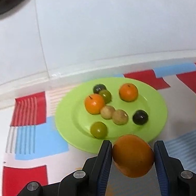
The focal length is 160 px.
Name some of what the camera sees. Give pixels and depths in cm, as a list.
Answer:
- green plate (155, 110): 29.0 cm

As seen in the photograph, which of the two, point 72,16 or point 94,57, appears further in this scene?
point 94,57

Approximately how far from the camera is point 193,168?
0.628 feet

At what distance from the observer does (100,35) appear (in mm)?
358

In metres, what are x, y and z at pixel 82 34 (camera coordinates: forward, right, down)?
(0.348, -0.040, -0.145)

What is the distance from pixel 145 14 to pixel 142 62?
0.424 ft

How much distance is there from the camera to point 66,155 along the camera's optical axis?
0.823 ft

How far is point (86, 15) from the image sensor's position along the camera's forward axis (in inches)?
12.73

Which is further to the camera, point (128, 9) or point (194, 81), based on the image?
point (194, 81)

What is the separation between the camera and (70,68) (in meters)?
0.39

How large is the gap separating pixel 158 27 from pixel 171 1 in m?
0.08

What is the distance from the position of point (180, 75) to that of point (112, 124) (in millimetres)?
265

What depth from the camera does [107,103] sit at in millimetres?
337

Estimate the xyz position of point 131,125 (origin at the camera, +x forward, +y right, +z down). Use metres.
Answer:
(0.278, 0.059, 0.050)

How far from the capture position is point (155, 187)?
7.25 inches

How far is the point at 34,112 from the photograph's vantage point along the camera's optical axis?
0.35 m

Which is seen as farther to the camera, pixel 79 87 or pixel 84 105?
pixel 79 87
